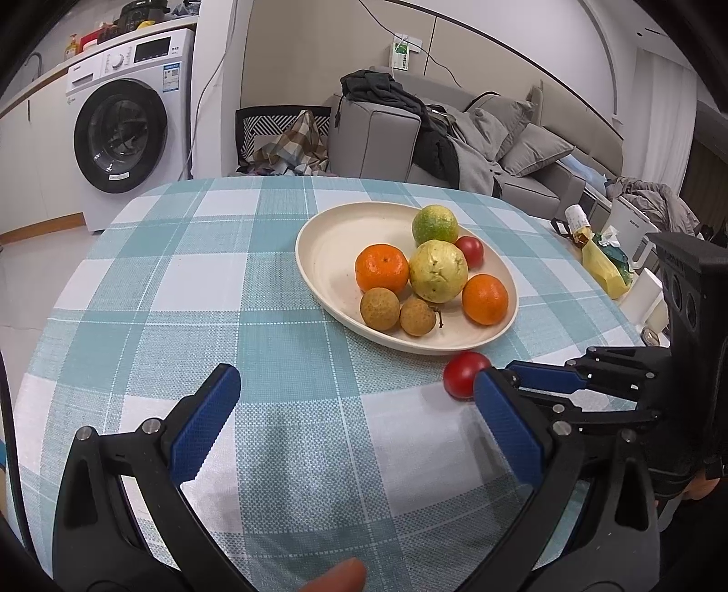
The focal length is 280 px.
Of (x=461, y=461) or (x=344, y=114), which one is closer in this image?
(x=461, y=461)

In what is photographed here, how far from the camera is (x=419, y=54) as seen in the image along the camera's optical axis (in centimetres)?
117.6

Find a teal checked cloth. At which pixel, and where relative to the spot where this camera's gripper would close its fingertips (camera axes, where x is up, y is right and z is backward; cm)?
[228,283], offset (3.6, -10.3, -8.0)

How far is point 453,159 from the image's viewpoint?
922 millimetres

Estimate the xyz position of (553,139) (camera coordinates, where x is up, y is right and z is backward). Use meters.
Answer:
(0.789, 1.074, -1.085)

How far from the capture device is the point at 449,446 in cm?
13.8

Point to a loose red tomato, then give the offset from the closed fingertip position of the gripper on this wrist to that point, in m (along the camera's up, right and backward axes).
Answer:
(461, 372), offset (-0.018, 0.063, -0.023)

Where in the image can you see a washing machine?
(123,132)

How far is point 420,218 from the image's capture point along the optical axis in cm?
26.4

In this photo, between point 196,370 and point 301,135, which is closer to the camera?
point 196,370

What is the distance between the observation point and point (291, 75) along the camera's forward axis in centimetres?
116.5

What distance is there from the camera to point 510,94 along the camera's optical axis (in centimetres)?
138.4

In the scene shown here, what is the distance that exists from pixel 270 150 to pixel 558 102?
208.7 cm

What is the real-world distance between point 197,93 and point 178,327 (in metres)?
1.029

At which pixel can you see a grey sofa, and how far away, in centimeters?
(373, 140), 83.6 centimeters

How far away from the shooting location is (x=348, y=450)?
0.131 meters

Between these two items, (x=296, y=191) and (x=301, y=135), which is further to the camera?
(x=301, y=135)

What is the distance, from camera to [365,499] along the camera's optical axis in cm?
11.1

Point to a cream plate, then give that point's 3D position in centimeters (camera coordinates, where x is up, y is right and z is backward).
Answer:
(328,246), at (3.5, -2.5, -25.6)

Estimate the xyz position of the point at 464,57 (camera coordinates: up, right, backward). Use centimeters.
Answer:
(140.2, 67.2, -120.3)

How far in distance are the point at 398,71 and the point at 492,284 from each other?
1.531 metres

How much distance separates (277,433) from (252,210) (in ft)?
0.834
